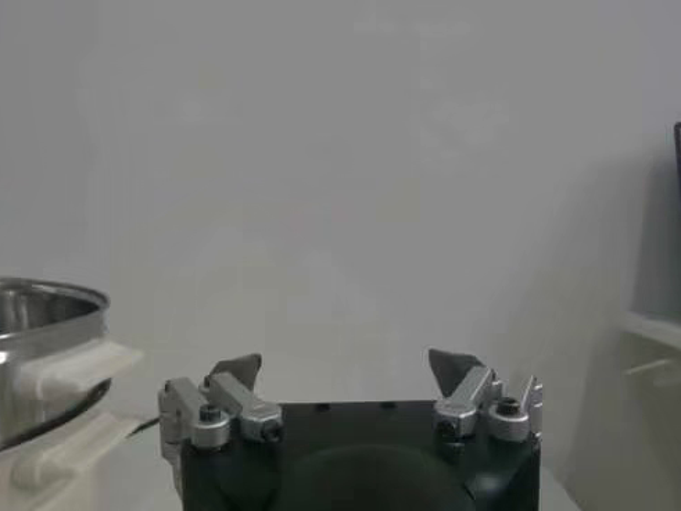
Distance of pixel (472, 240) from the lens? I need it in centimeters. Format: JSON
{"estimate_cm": 61.2}
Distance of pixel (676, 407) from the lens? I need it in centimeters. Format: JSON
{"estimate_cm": 60.6}
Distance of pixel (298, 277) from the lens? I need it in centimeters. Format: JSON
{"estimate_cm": 63.9}
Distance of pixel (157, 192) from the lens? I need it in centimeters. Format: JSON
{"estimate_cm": 64.9}
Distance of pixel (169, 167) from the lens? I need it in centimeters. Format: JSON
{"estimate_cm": 64.5}
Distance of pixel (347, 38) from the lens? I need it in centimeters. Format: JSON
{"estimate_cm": 59.9}
